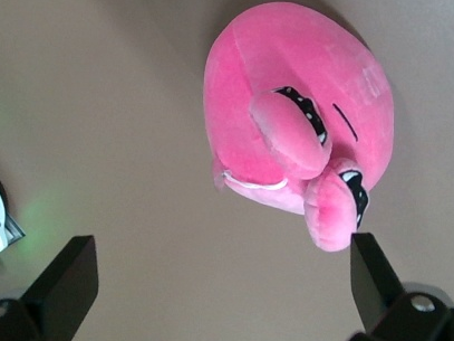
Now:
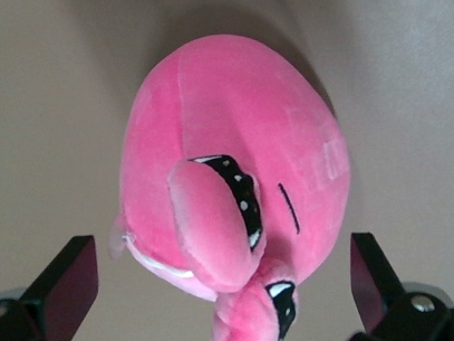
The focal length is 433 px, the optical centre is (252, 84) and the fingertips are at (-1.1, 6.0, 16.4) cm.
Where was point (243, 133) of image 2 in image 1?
[296, 71]
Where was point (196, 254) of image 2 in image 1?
[283, 149]
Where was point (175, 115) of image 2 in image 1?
[241, 71]
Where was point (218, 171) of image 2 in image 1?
[284, 94]
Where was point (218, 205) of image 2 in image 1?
[289, 114]
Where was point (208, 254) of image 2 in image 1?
[291, 148]
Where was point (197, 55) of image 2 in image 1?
[247, 23]
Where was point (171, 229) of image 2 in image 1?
[258, 154]
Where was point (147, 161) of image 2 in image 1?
[228, 111]
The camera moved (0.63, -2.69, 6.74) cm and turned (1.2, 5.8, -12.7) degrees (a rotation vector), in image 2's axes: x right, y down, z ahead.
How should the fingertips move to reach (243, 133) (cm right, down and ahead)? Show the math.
Same point in image 1: (296, 71)
Lens distortion: small
With the camera's turn undone = (296, 71) rotated by (-1.2, -5.8, 12.7) degrees = (253, 85)
Disparity in y = 85 - 133 = -48 px
Pixels from centre = 85 - 84 = 1 px
Depth = (focal length × move down - pixels from centre × move ahead) / disparity = (433 × (-2.69) - 1 × 6.74) / (-48) = (-1164.77 - 6.74) / (-48) = -1171.51 / (-48) = 24.4 cm
Right of the camera = (x - centre x) × depth / focal length = (243 - 252) × 24.4 / 433 = -0.5 cm
Down from the camera = (y - centre y) × depth / focal length = (133 - 84) × 24.4 / 433 = 2.8 cm
Offset = (right, down, depth) - fingertips = (-0.5, 2.8, 24.4) - (-1.1, 6.0, 16.4) = (0.6, -3.2, 8.0) cm
Between the fingers? no
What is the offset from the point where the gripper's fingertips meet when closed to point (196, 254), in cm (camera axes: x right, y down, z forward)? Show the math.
Same point in image 1: (283, 149)
Lens distortion: small
With the camera's turn undone = (283, 149) rotated by (-1.2, -5.8, 12.7) degrees = (223, 159)
Disparity in y = 159 - 254 = -95 px
Pixels from centre = 159 - 84 = 75 px
Depth = (focal length × move down - pixels from centre × move ahead) / disparity = (433 × (-2.69) - 75 × 6.74) / (-95) = (-1164.77 - 505.5) / (-95) = -1670.27 / (-95) = 17.6 cm
Right of the camera = (x - centre x) × depth / focal length = (196 - 252) × 17.6 / 433 = -2.3 cm
Down from the camera = (y - centre y) × depth / focal length = (254 - 84) × 17.6 / 433 = 6.9 cm
Offset = (right, down, depth) - fingertips = (-2.3, 6.9, 17.6) - (-1.1, 6.0, 16.4) = (-1.2, 0.9, 1.2) cm
Between the fingers? maybe
